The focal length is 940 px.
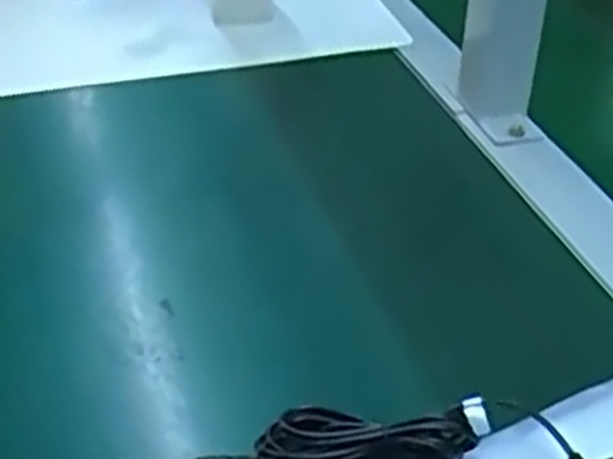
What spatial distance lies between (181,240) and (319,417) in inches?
15.98

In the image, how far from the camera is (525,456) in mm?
456

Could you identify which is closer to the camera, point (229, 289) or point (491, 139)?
point (491, 139)

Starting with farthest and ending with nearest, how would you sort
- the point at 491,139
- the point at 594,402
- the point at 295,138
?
the point at 295,138 → the point at 491,139 → the point at 594,402

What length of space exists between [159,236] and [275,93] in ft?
0.522

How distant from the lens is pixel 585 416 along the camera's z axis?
470 mm

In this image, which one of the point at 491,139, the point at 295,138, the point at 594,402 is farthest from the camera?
the point at 295,138

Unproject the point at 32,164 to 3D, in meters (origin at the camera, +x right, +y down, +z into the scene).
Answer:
(-0.208, -0.049, 0.711)

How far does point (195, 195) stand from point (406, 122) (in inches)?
7.86

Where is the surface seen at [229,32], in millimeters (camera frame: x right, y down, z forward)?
(-70, -178, 862)

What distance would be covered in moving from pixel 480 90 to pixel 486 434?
0.314 meters

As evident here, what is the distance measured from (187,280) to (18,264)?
9.28 inches

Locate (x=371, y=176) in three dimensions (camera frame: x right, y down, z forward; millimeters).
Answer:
(58, -48, 868)

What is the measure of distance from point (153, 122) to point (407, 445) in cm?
40.6

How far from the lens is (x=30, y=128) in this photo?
29.07 inches

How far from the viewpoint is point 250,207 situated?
844 millimetres

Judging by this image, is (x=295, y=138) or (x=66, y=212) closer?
(x=66, y=212)

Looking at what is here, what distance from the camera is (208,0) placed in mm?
856

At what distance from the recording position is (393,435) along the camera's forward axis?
439 mm

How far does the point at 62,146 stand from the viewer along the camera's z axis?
0.742 m

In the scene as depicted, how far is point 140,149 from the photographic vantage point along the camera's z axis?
766 mm

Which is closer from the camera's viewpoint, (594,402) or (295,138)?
(594,402)

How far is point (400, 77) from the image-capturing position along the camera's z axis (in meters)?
0.831
